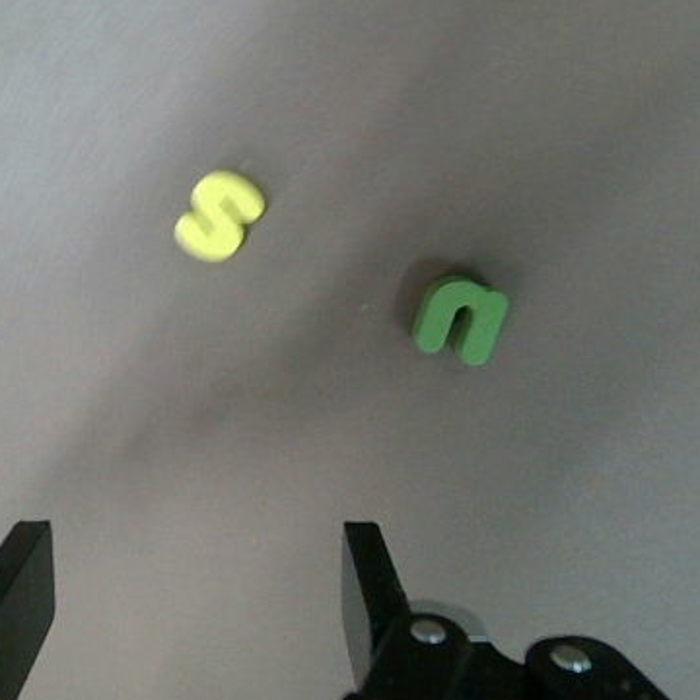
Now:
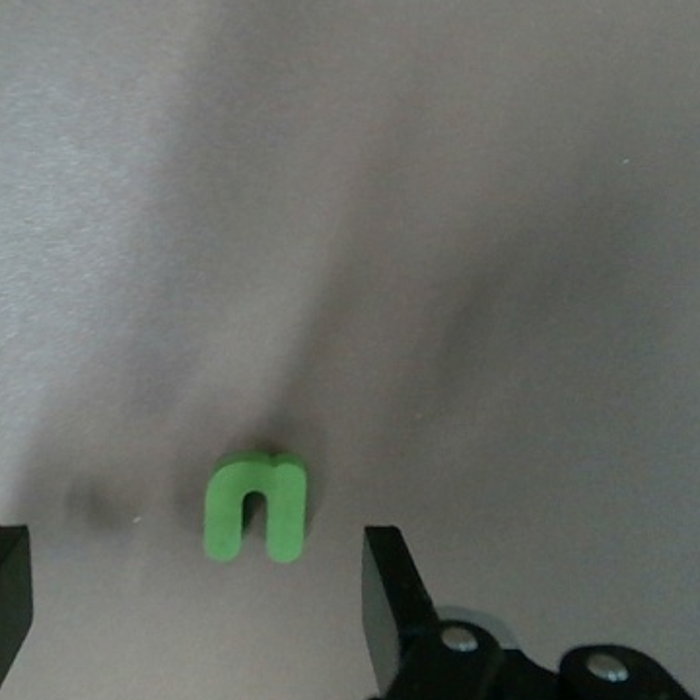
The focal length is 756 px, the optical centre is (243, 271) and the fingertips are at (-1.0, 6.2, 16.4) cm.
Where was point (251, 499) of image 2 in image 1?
[462, 311]
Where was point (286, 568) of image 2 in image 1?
[466, 371]
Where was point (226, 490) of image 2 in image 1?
[447, 301]
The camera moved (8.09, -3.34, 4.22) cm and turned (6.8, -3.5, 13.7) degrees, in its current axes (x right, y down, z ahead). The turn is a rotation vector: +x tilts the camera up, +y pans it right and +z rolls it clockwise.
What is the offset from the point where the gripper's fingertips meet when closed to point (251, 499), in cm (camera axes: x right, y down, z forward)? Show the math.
Match in image 1: (462, 311)
Lens distortion: small
Without the rotation = (462, 311) rotated by (-6.8, 3.5, -13.7) degrees = (529, 342)
Disparity in x = 529 − 251 = 278 px
Pixels from centre = 529 − 243 = 286 px
Depth = (focal length × move right − pixels from centre × move ahead) / disparity = (756 × 8.09 − 286 × 4.22) / 278 = (6116.04 − 1206.92) / 278 = 4909.12 / 278 = 17.7 cm
Right of the camera = (x − centre x) × depth / focal length = (251 − 243) × 17.7 / 756 = 0.2 cm
Down from the camera = (y − centre y) × depth / focal length = (499 − 271) × 17.7 / 756 = 5.3 cm
From the fingertips = (right, down, depth) − fingertips = (0.2, 5.3, 17.7) − (-1.0, 6.2, 16.4) = (1.2, -0.9, 1.3) cm
Between the fingers? maybe
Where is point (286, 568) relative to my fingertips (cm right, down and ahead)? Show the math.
Match in image 1: (466, 371)
Lens distortion: small
Without the rotation = (466, 371) rotated by (-6.8, 3.5, -13.7) degrees = (551, 402)
Disparity in x = 551 − 286 = 265 px
Pixels from centre = 551 − 243 = 308 px
Depth = (focal length × move right − pixels from centre × move ahead) / disparity = (756 × 8.09 − 308 × 4.22) / 265 = (6116.04 − 1299.76) / 265 = 4816.28 / 265 = 18.2 cm
Right of the camera = (x − centre x) × depth / focal length = (286 − 243) × 18.2 / 756 = 1.0 cm
Down from the camera = (y − centre y) × depth / focal length = (568 − 271) × 18.2 / 756 = 7.1 cm
From the fingertips = (right, down, depth) − fingertips = (1.0, 7.1, 18.2) − (-1.0, 6.2, 16.4) = (2.0, 0.9, 1.8) cm
Between the fingers? no
